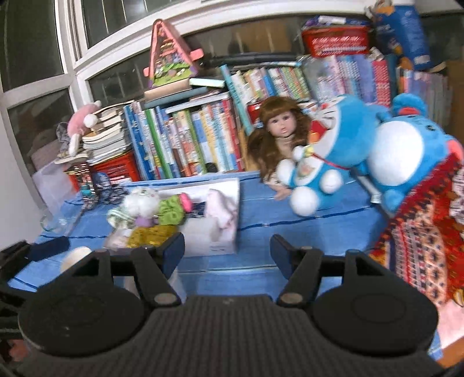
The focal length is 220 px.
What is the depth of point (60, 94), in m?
0.71
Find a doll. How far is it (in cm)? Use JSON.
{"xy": [271, 143], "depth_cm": 52.2}
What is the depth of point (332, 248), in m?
0.33
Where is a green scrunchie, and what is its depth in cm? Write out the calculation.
Location: (171, 211)
Edges: (159, 210), (183, 209)
Size in pixels = √((183 − 159)² + (210 − 209)²) = 24 px
Real size ≈ 5.2 cm
Distance from the camera = focal length × real size ÷ size in pixels = 220 × 5.2 ÷ 24 = 47.7 cm
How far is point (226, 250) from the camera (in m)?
0.37
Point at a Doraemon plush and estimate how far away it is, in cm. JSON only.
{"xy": [344, 126], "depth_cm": 31.6}
